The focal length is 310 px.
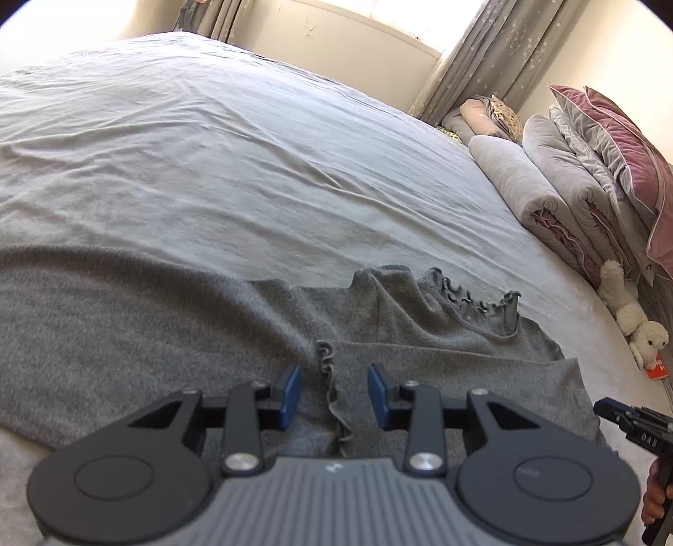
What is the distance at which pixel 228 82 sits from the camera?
21.25 inches

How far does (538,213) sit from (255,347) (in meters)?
0.778

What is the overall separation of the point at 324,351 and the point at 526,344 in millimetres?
247

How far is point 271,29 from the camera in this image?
5.356 feet

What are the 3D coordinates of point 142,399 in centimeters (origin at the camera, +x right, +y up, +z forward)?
(-8.9, -4.8, 12.1)

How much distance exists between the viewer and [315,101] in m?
0.669

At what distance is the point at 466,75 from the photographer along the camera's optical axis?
1695 millimetres

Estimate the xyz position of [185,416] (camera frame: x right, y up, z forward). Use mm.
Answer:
(-42, -34, 77)

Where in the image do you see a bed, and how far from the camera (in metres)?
[252,168], 0.307 metres

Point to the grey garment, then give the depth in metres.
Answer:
(420,335), 0.219 metres

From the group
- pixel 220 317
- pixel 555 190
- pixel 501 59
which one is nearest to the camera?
pixel 220 317

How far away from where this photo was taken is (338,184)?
1.184 ft

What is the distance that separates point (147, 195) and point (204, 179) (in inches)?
2.39

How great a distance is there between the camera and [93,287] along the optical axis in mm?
143

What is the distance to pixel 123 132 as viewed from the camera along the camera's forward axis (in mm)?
261

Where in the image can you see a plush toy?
[630,319]

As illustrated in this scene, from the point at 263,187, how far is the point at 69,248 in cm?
19.1

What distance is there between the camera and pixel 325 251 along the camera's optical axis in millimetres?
263

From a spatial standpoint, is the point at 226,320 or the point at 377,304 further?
the point at 377,304

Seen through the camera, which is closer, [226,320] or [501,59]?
[226,320]
